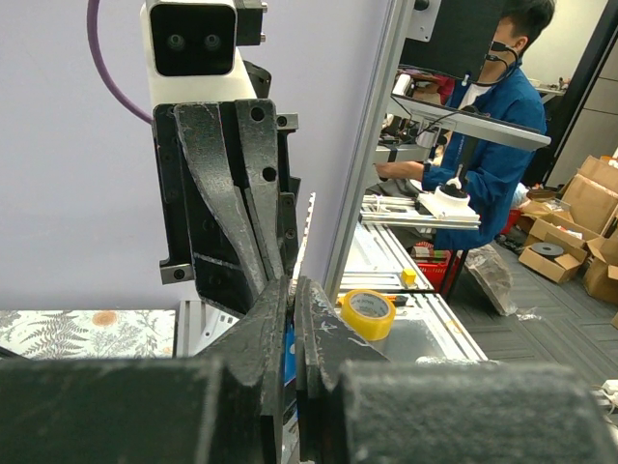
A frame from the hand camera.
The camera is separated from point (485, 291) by two hundred twenty-nine centimetres.
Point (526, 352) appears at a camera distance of two hundred ten centimetres.
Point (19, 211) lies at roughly sixty-six centimetres from the camera.
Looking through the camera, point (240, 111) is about twenty-one centimetres away.
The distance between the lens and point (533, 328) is two hundred twenty-nine centimetres.
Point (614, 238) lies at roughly two hundred seventy-six centimetres from the camera.
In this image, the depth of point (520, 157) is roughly one hundred twenty-nine centimetres.
